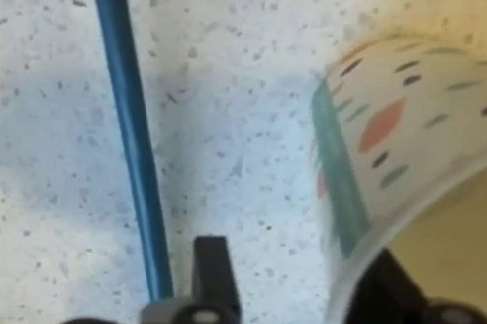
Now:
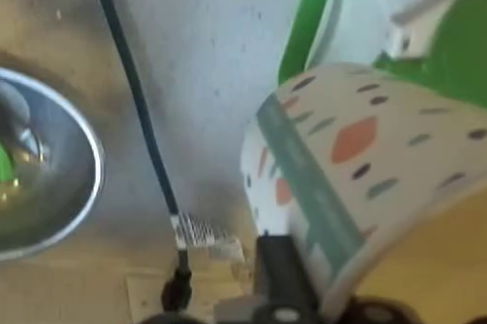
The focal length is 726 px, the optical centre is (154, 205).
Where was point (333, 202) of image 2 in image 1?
moved
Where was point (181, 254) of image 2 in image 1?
out of view
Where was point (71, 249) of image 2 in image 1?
out of view
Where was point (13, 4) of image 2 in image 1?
out of view
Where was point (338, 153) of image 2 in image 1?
moved
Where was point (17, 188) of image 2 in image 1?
out of view
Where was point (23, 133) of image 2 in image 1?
out of view
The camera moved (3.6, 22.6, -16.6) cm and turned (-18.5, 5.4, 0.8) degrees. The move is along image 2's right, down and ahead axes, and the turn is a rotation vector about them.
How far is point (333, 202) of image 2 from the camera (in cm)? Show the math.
In image 1: it moved, so can't triangulate
Depth by eye ≈ 15.4 cm
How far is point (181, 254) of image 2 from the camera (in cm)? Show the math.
In image 1: out of view, so can't triangulate
Depth by eye ≈ 71.3 cm
